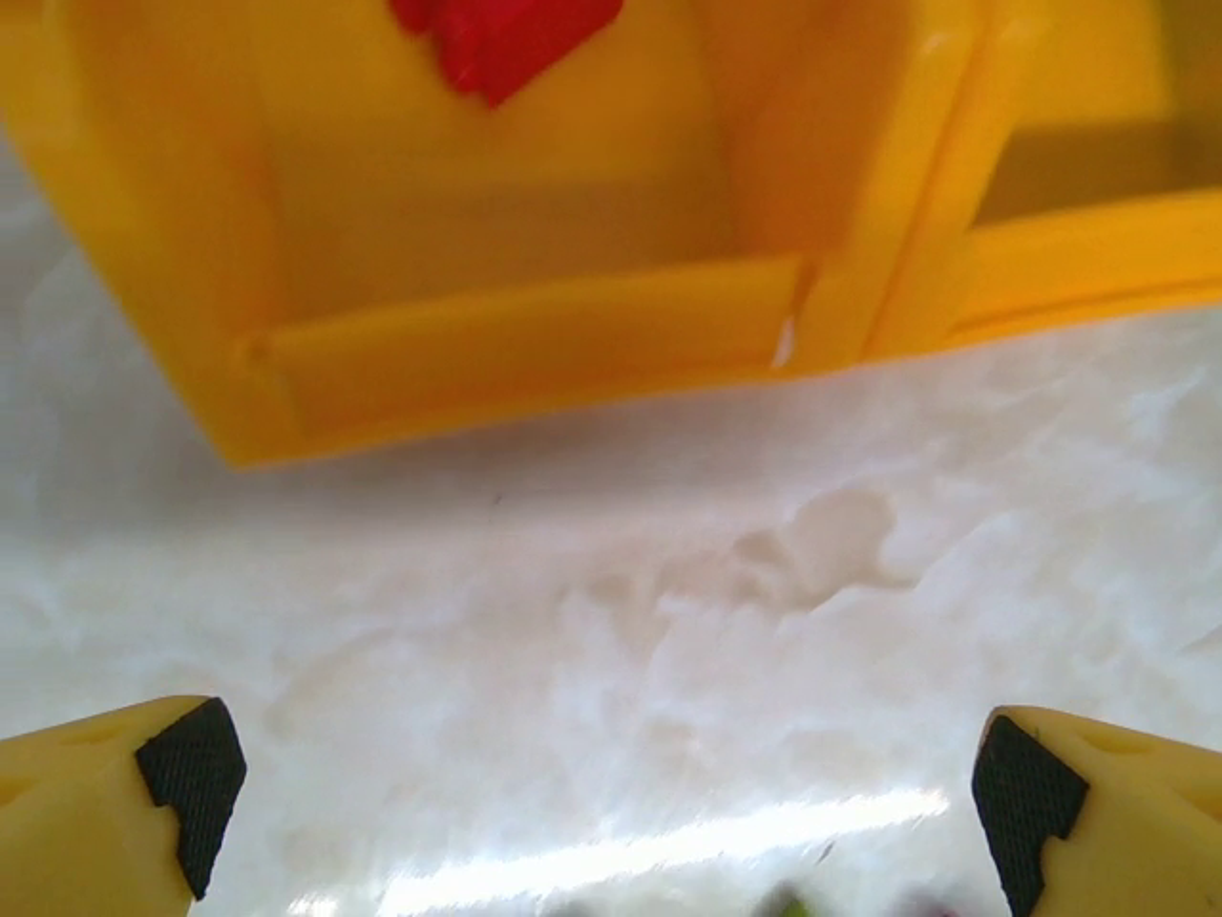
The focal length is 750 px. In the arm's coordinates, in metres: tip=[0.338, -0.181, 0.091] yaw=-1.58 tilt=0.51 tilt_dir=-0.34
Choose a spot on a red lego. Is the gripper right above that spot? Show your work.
Red lego: pixel (493, 42)
Spot straight below the gripper: (541, 626)
Error right in the picture ≈ -0.014 m
Error up in the picture ≈ 0.114 m
Picture right, in the arm's axes = (cos(yaw), sin(yaw)) = (cos(-1.58), sin(-1.58)) = (-0.009, -1.000)
Picture up, in the arm's axes = (-sin(yaw), cos(yaw)) = (1.000, -0.009)
Move = error right * picture right + error up * picture up = -0.014 * (-0.009, -1.000) + 0.114 * (1.000, -0.009) = (0.114, 0.013) m
Goal = tip + move = (0.338, -0.181) + (0.114, 0.013) = (0.452, -0.168) m
Length of the move = sqrt(0.114^2 + 0.013^2) = 0.115 m
Lined up (within 0.02 m)? 0.115 >= 0.02, so no
